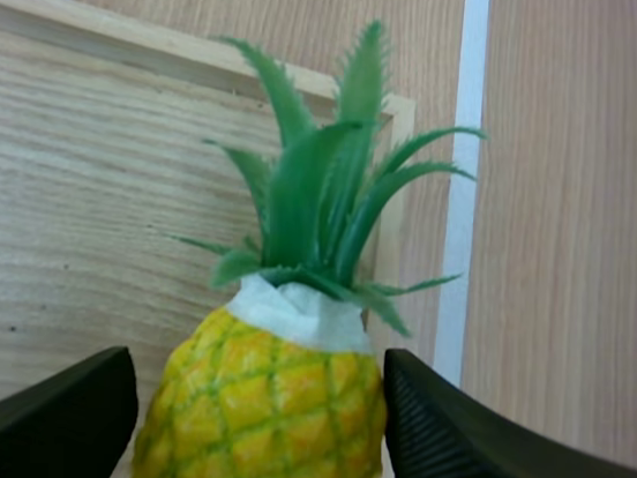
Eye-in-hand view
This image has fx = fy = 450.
Please tell me the depth of the surface at (379,283) as seen from the camera. I need it in millimetres. No need to be exact. Reply in plain English.
In camera coordinates, the surface at (379,283) has a depth of 141 millimetres.
Is the surface at (34,314) nearer than 60 millimetres to the camera or not? Reply YES or NO.
NO
In the actual world, the surface at (54,95) is how far from the surface at (35,72)? I need it in millimetres. No need to be exact. Reply in plain English.
The 3D distance between the surface at (54,95) and the surface at (35,72) comes to 9 millimetres.
